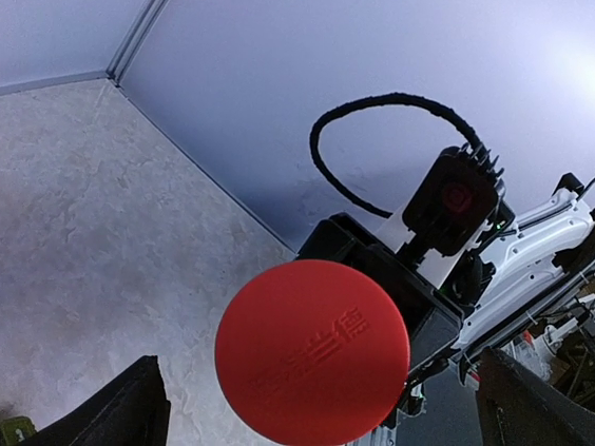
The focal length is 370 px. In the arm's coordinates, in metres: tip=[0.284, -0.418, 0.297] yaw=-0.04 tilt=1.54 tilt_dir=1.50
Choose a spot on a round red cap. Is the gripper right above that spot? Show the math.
Round red cap: at (311, 350)
Where the gripper would land: (321, 377)
Error right in the picture ~ -0.009 m
Error up in the picture ~ 0.001 m
Picture right, in the arm's axes = (cos(yaw), sin(yaw)) = (cos(-0.04), sin(-0.04)) = (0.999, -0.040)
Picture up, in the arm's axes = (-sin(yaw), cos(yaw)) = (0.040, 0.999)
Move = error right * picture right + error up * picture up = -0.009 * (0.999, -0.040) + 0.001 * (0.040, 0.999) = (-0.009, 0.001) m
New position = tip + move = (0.284, -0.418) + (-0.009, 0.001) = (0.275, -0.417) m
Distance to move = sqrt((-0.009)**2 + 0.001**2) = 0.009 m
Lined up (within 0.02 m)? 0.009 < 0.02, so yes
